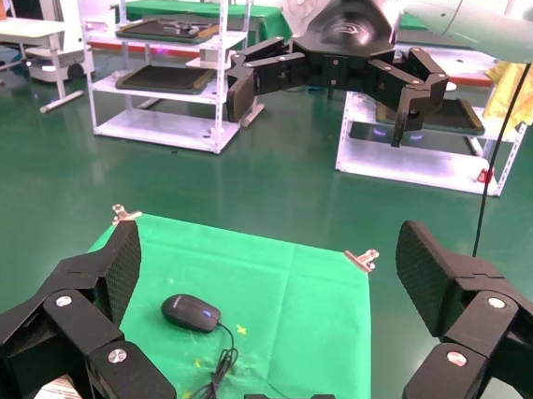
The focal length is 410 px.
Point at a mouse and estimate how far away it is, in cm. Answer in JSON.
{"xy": [188, 311], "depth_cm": 66.4}
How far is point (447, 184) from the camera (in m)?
2.265
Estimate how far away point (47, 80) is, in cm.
339.2
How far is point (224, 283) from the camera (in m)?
0.770
